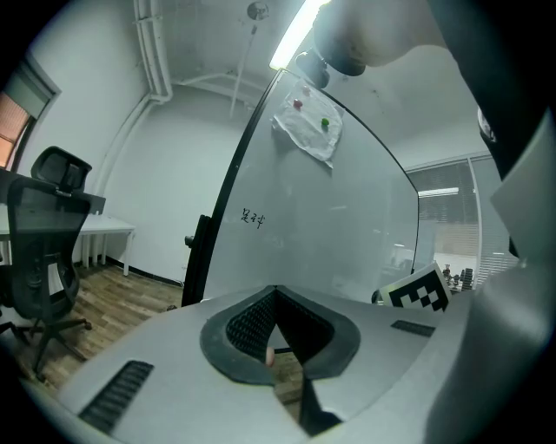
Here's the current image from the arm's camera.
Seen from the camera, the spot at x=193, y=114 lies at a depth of 163.9 cm.
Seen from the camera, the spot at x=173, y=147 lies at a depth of 156.6 cm.
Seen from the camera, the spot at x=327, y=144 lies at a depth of 34.1 cm.
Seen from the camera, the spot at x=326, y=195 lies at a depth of 33.4 cm.
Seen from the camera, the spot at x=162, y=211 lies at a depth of 155.8 cm.
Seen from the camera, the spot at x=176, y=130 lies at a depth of 156.0 cm.
